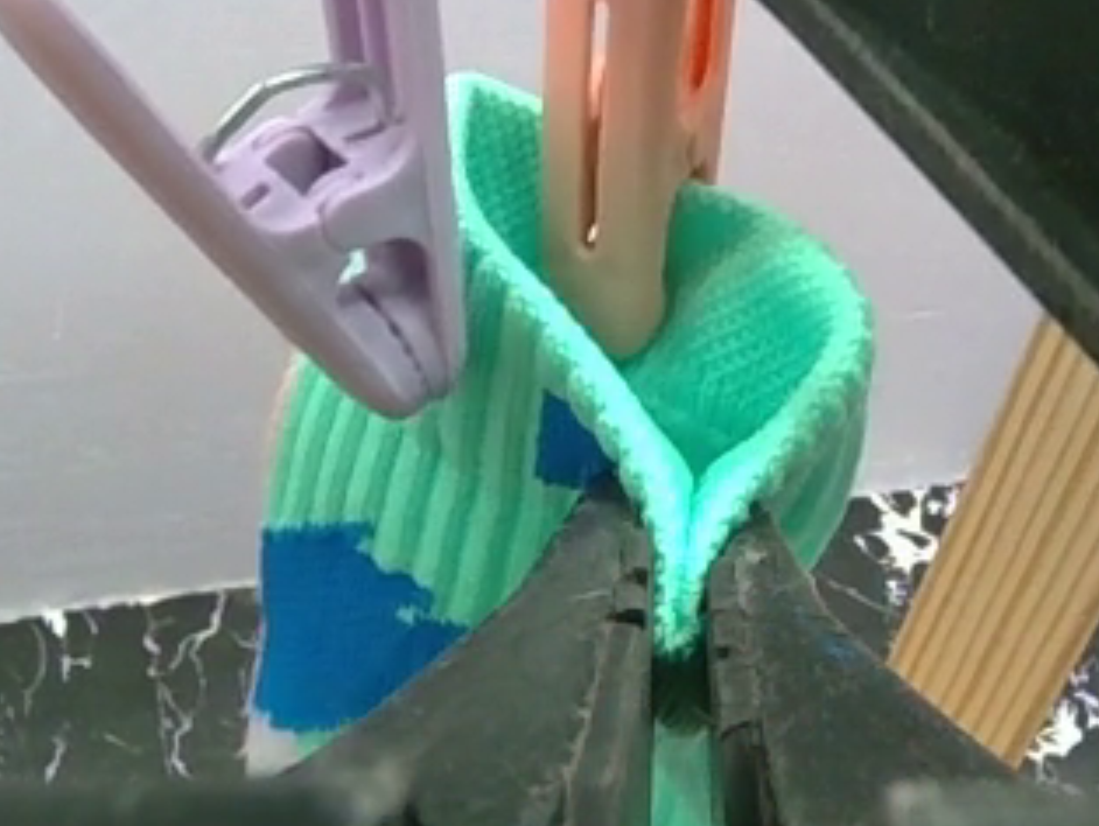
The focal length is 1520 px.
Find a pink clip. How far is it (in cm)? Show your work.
Pixel: (624, 82)
Edges: (543, 82), (725, 88)
Size in the image = sqrt((725 - 543)^2 + (88 - 82)^2) = 182 px
Real size: about 1.9 cm
Depth = focal length * real size / size in the image = 1520 * 1.9 / 182 = 15.9 cm
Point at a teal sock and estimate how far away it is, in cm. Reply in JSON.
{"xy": [421, 484], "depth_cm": 16.6}
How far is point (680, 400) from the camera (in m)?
0.161
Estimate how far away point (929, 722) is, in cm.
8.8
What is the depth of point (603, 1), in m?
0.149
